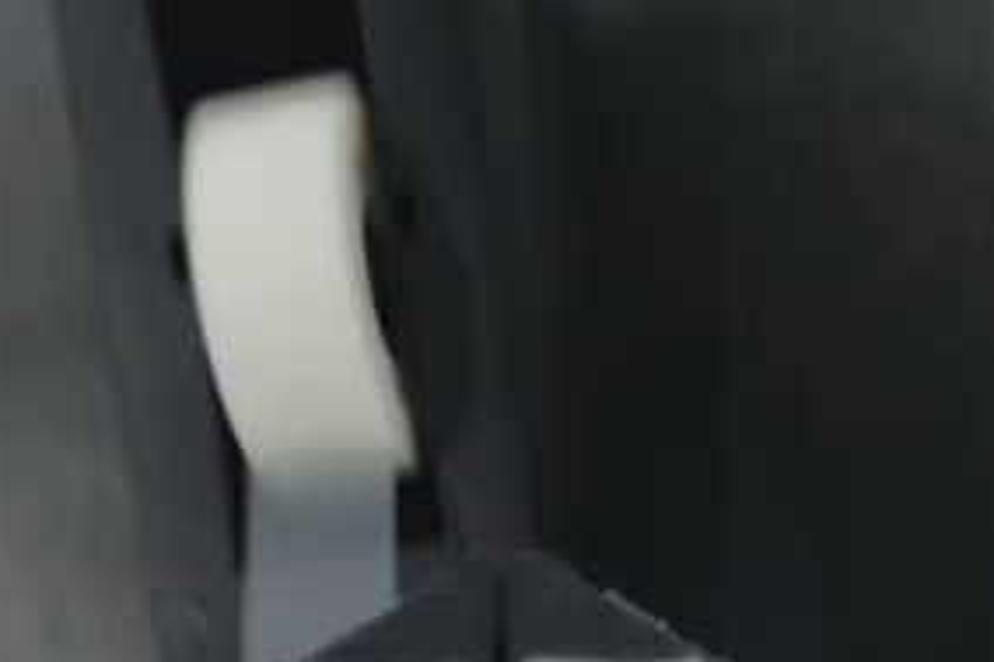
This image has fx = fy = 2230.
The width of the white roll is 20 millimetres.
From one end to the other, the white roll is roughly 50 millimetres.
